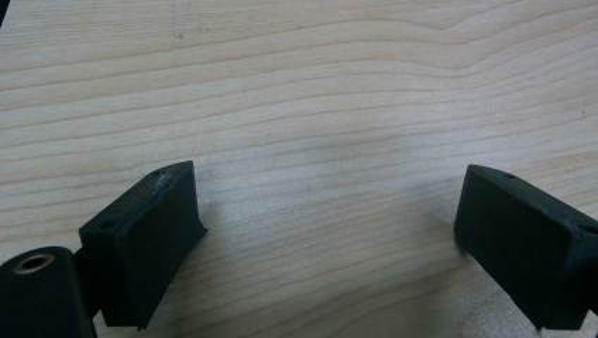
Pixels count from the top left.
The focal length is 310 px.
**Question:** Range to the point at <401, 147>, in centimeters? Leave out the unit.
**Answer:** 11

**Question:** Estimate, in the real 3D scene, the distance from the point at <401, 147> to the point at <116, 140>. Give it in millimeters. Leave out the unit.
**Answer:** 104

